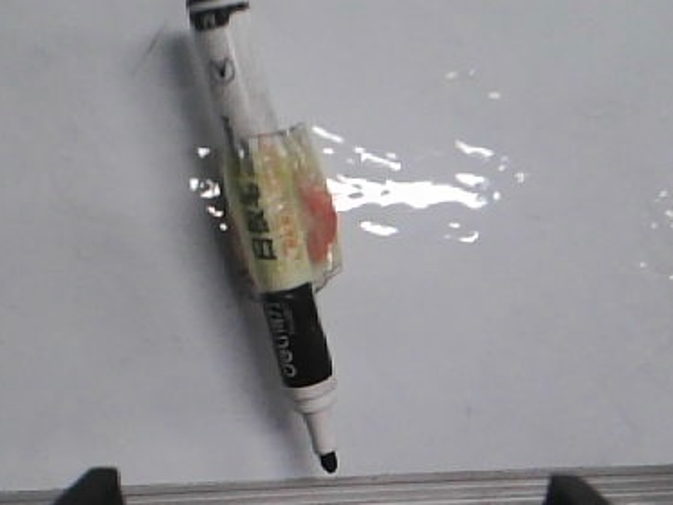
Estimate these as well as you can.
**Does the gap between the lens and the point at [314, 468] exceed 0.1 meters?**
Yes.

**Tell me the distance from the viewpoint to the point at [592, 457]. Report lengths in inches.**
Somewhere near 11.2 inches.

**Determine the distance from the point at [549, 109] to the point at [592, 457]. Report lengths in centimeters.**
roughly 11.1 centimeters

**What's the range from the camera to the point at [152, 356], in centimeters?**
It's roughly 24.9 centimeters from the lens.

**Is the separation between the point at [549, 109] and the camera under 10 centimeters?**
No.

